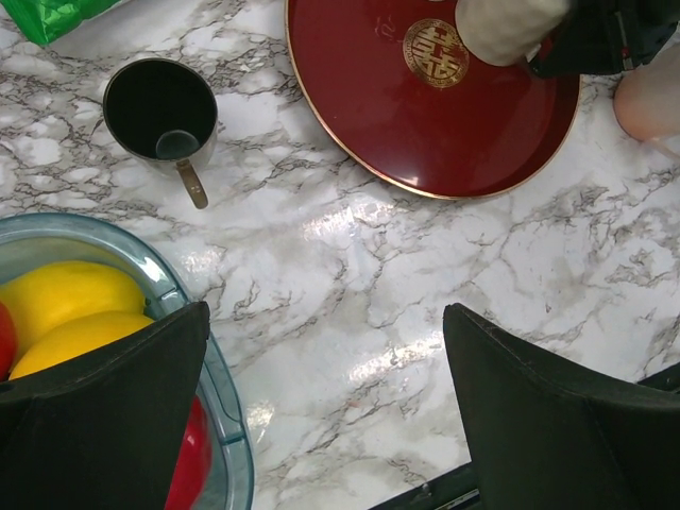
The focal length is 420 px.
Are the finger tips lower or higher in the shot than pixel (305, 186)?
The finger tips are lower in the shot.

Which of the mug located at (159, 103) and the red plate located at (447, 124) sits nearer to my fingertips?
The mug is nearer.

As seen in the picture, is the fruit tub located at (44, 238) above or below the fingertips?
In the picture, the fruit tub located at (44, 238) is above the fingertips.

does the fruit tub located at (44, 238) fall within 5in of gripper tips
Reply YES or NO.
NO.

